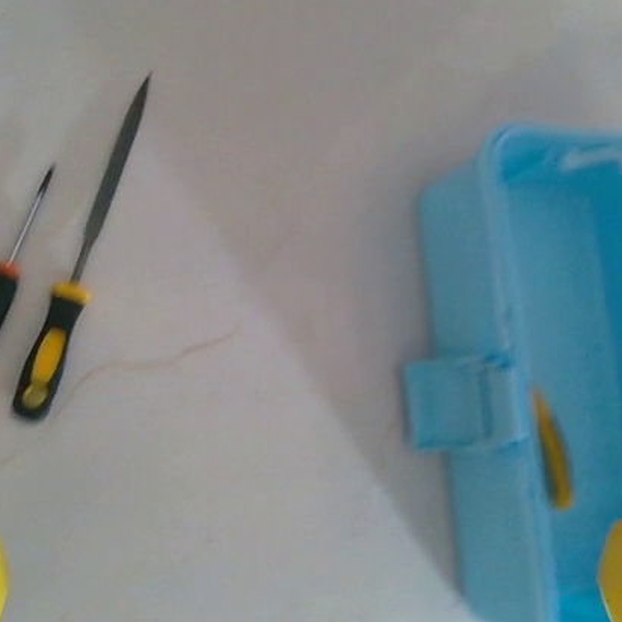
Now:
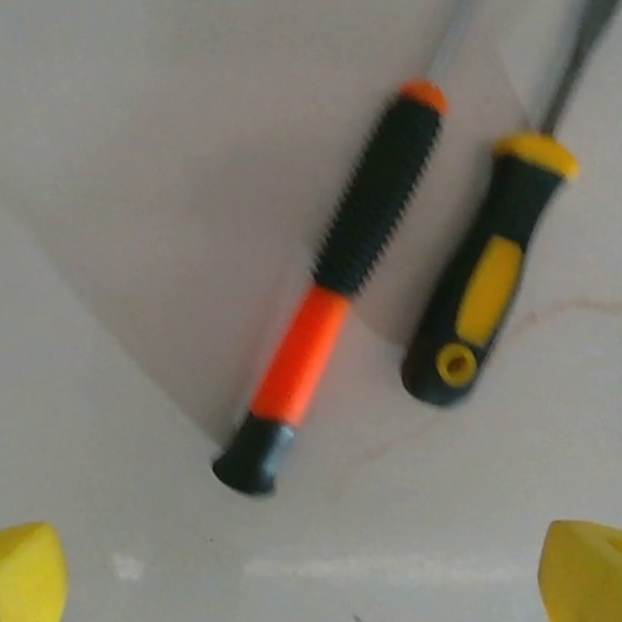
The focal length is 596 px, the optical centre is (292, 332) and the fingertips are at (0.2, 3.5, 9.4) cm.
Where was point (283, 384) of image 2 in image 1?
out of view
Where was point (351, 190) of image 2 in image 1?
out of view
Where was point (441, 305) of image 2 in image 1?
[25, 366]
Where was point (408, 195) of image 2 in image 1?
[2, 314]
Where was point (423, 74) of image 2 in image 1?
[7, 260]
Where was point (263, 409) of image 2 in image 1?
out of view
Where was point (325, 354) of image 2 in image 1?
out of view
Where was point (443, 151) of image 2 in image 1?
[22, 293]
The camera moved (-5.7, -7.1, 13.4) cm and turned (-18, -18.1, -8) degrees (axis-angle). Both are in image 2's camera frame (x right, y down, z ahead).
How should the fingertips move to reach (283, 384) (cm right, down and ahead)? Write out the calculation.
In image 1: out of view, so can't triangulate
Depth ≈ 12.9 cm
Right of the camera = (x - centre x) * depth / focal length = (283 - 292) * 12.9 / 596 = -0.2 cm
Down from the camera = (y - centre y) * depth / focal length = (384 - 332) * 12.9 / 596 = 1.1 cm
Offset = (right, down, depth) - fingertips = (-0.2, 1.1, 12.9) - (0.2, 3.5, 9.4) = (-0.4, -2.4, 3.5) cm
Is that point where the fingertips would close? no
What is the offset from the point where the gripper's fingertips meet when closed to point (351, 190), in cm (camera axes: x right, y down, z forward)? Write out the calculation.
In image 1: out of view, so can't triangulate
Depth ≈ 12.3 cm
Right of the camera = (x - centre x) * depth / focal length = (351 - 292) * 12.3 / 596 = 1.2 cm
Down from the camera = (y - centre y) * depth / focal length = (190 - 332) * 12.3 / 596 = -2.9 cm
Offset = (right, down, depth) - fingertips = (1.2, -2.9, 12.3) - (0.2, 3.5, 9.4) = (1.0, -6.4, 2.9) cm
Is that point where the fingertips would close? no
